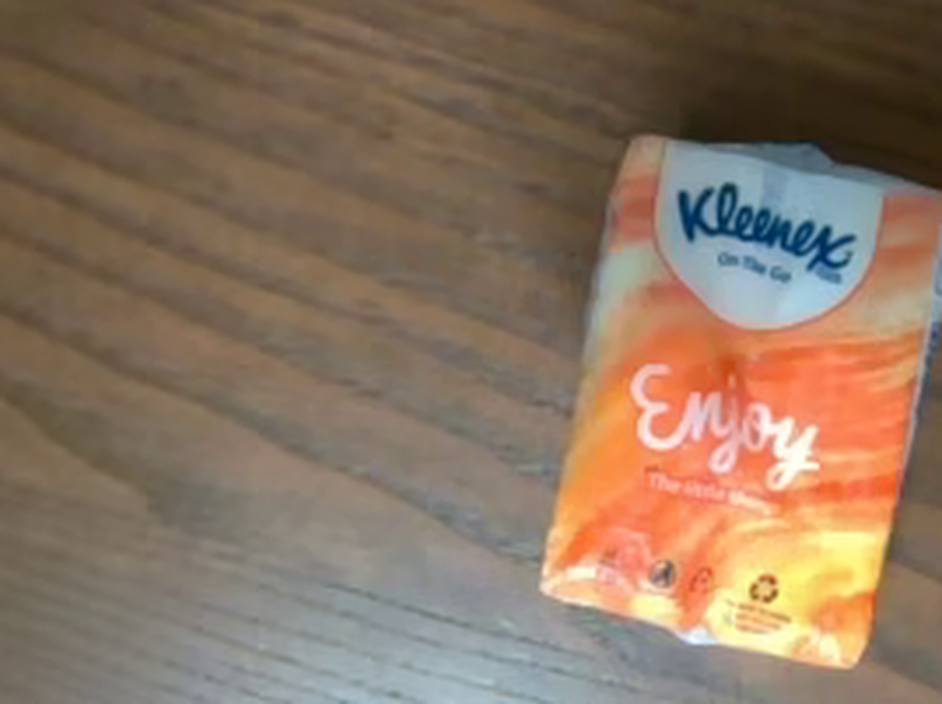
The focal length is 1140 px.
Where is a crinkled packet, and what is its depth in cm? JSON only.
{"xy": [779, 253], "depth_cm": 17.3}
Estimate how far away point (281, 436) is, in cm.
21.0
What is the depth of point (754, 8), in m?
0.199
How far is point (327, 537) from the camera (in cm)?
21.0
